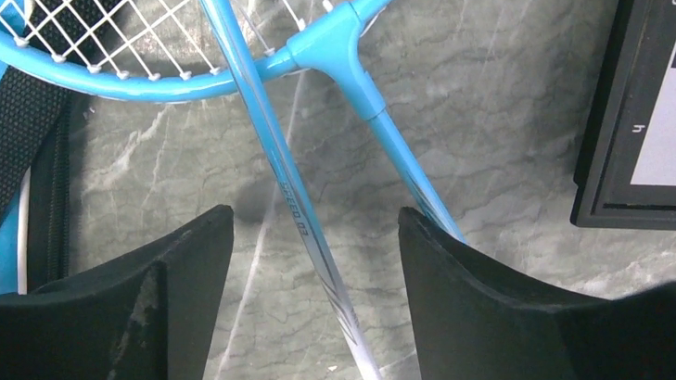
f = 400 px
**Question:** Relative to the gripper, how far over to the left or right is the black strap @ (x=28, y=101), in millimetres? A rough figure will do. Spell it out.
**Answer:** ninety-four millimetres left

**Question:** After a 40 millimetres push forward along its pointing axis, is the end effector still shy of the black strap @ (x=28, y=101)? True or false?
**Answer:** false

